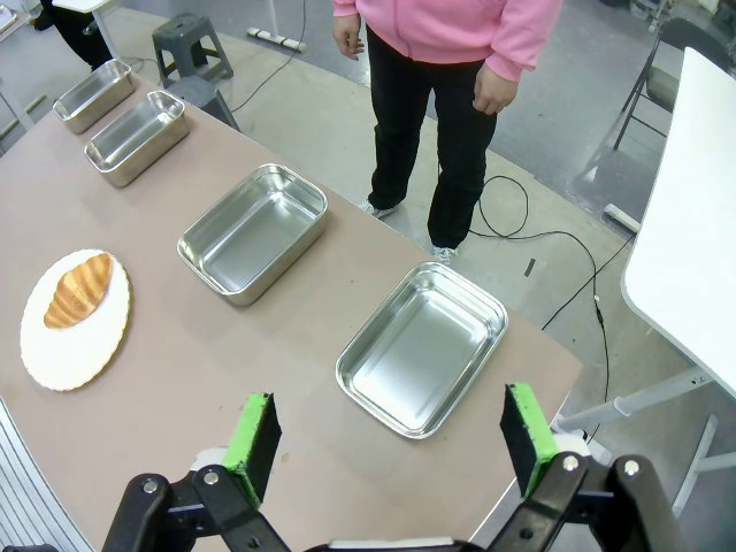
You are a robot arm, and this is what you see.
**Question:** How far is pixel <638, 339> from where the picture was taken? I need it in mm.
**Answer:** 1417 millimetres

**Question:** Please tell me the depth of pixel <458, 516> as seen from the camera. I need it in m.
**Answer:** 0.40 metres

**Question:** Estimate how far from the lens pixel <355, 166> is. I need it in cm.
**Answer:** 185 centimetres

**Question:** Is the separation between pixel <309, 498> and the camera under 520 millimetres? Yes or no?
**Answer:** Yes

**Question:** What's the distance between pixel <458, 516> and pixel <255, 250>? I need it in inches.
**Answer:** 17 inches

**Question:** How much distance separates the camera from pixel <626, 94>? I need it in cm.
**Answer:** 213 centimetres

